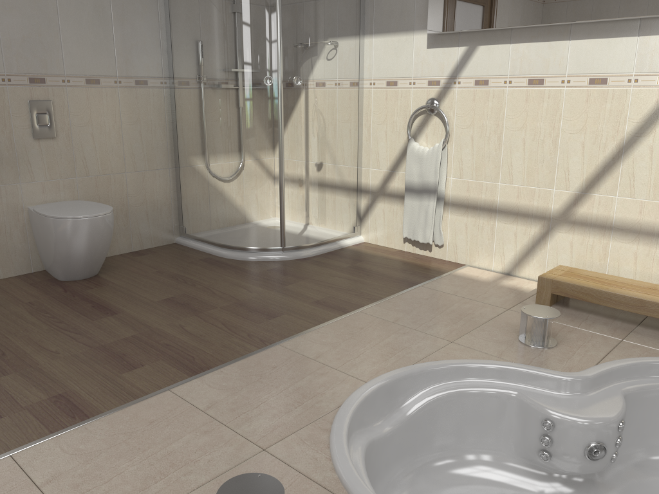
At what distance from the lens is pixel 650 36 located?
2516mm

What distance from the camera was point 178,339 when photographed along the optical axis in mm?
2335

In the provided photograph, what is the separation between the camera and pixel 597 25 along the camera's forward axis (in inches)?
104

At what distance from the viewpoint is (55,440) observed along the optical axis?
165 cm

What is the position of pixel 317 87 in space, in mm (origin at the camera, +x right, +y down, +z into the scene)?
(-70, -934, 3348)

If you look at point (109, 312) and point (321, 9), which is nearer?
point (109, 312)

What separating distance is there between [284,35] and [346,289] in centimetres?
145

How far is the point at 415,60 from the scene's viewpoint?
11.0ft

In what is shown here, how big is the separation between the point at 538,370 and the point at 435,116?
5.80ft

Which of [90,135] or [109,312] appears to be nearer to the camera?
[109,312]

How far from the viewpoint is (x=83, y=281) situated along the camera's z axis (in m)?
3.05

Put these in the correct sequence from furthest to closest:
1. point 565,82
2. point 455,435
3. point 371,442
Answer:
point 565,82 → point 455,435 → point 371,442

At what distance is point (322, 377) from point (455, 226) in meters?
1.65

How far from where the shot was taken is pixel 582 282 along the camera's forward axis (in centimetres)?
263

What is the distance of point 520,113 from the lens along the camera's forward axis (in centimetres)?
298

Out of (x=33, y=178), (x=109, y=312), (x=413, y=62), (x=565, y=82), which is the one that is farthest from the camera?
(x=413, y=62)

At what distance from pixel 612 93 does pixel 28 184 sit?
119 inches

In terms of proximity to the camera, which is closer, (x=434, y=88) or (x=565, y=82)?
(x=565, y=82)

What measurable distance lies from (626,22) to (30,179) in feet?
10.1

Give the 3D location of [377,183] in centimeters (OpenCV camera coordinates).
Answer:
(31, -41, 371)

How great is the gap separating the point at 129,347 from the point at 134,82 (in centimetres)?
185

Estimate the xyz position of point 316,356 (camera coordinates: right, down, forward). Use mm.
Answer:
(-48, 420, 2186)

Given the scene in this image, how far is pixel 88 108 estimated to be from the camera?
3.26 m
